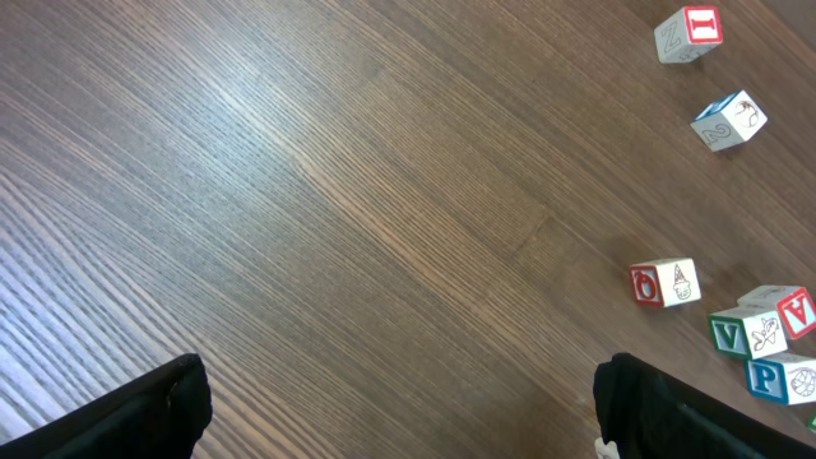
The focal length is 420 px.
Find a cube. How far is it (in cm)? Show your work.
Position in the image: (661, 278)
Edge pixels: (659, 260), (669, 305)
Span in the image = √((669 - 659)² + (305 - 260)²) = 46 px
Physical span ≈ 3.1 cm
Depth = focal length × physical span / span in the image = 420 × 3.1 / 46 = 28.3 cm
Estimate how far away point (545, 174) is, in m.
0.312
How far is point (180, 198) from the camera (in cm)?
27.0
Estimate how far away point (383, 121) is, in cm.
29.7
